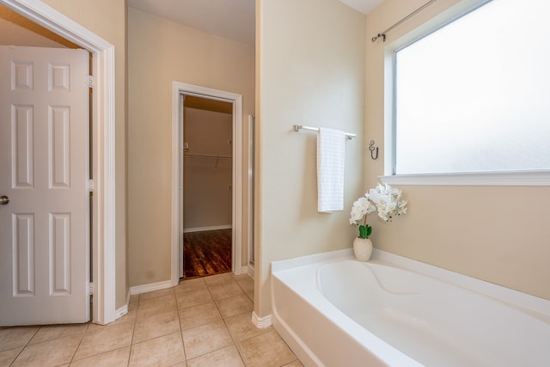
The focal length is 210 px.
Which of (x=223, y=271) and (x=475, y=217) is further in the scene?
(x=223, y=271)

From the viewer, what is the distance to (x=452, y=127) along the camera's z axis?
148 cm

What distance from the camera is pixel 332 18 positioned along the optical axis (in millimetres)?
1785

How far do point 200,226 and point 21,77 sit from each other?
3.50m

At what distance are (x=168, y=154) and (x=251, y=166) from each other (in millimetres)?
863

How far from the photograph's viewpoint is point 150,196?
2061mm

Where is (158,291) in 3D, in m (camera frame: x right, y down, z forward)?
(-1.12, 1.04, 2.04)

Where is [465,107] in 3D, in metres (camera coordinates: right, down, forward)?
(1.26, -0.51, 1.41)

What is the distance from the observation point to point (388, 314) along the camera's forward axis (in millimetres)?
1502

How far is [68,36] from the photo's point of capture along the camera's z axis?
1371 mm

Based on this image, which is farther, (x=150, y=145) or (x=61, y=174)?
(x=150, y=145)

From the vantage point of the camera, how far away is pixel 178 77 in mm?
2139

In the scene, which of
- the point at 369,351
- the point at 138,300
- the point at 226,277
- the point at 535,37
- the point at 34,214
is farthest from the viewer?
the point at 226,277

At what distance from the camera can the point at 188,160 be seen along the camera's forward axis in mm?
4398

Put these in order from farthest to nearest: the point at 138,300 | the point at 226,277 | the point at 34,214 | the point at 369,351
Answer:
the point at 226,277 → the point at 138,300 → the point at 34,214 → the point at 369,351

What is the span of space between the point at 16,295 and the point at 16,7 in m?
1.80

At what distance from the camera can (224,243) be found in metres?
3.66

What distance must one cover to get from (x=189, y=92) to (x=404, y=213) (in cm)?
229

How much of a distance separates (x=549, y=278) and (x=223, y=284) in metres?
2.25

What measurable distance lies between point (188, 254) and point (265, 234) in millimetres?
2049

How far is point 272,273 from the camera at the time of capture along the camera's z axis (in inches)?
60.4

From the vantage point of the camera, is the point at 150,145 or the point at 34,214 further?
the point at 150,145

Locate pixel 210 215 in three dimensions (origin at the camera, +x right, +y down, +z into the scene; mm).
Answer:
(-1404, 697, 4660)
